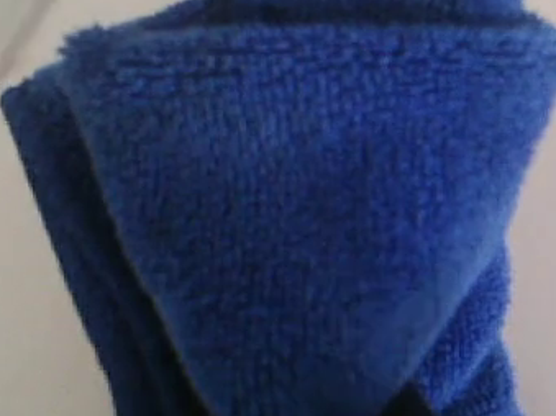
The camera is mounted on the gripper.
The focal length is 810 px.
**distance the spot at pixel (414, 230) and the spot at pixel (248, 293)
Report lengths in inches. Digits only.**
0.8

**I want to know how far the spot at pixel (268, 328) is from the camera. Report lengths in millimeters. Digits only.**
84

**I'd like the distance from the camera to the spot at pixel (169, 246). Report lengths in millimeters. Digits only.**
86

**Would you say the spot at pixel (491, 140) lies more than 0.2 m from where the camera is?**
no

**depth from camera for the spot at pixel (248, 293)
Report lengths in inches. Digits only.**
3.3

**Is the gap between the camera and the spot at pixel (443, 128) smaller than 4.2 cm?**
no

